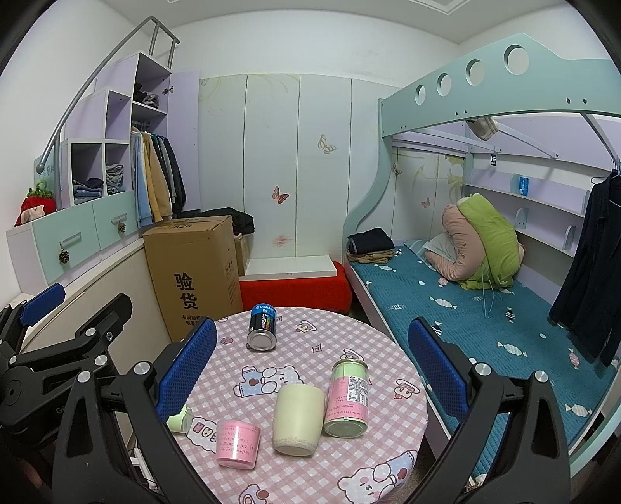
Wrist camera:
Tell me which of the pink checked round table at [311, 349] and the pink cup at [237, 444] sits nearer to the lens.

the pink cup

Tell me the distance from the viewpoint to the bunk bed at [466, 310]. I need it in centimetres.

approximately 105.1 centimetres

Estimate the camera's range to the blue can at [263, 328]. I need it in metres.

approximately 0.489 metres

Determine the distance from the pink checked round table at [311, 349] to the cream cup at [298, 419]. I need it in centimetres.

approximately 23.6 centimetres

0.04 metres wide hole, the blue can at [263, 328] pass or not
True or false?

false

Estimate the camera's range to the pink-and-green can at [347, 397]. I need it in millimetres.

approximately 311 millimetres

